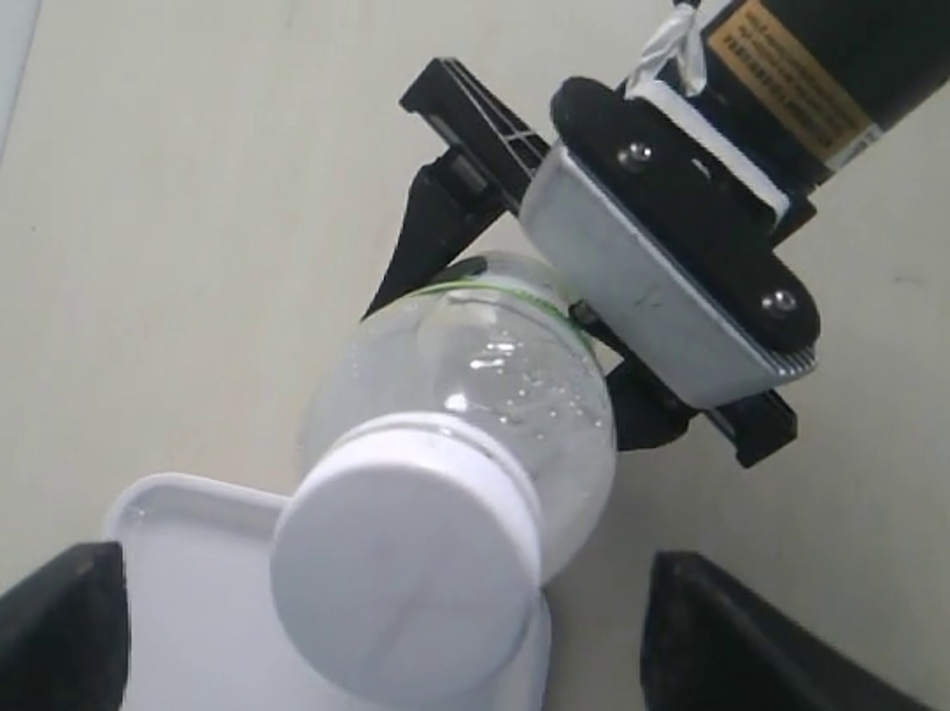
[request] Could you tell me whether the cap at (x=407, y=547) would fit into a gap 2 cm wide?
[reply] nope
[request] In this picture, how far from the camera is the label at (x=761, y=51)?
[reply] ~22.3 cm
